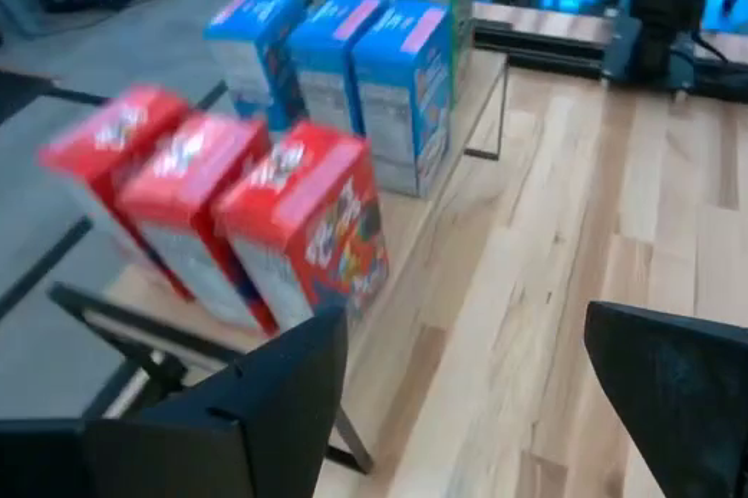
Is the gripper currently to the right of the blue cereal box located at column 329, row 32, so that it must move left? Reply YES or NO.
YES
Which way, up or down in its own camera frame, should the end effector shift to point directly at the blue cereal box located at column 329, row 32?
up
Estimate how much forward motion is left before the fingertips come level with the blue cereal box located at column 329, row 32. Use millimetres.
237 mm
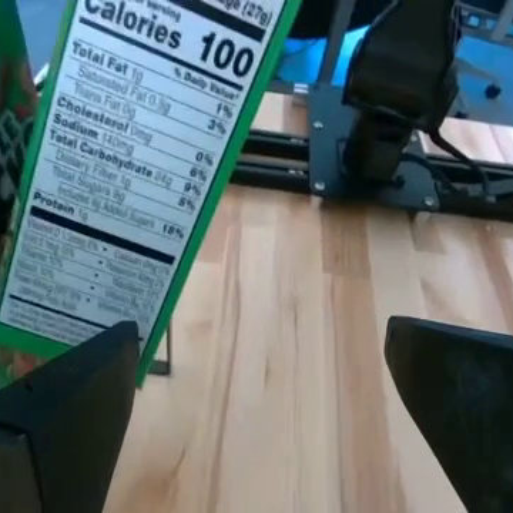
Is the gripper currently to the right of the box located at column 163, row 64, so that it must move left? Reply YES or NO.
YES
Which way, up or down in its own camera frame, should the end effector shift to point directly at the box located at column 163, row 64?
up
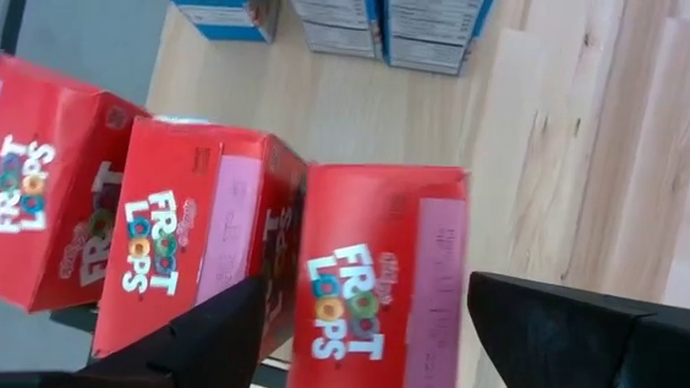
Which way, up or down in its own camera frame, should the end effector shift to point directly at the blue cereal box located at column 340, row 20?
up
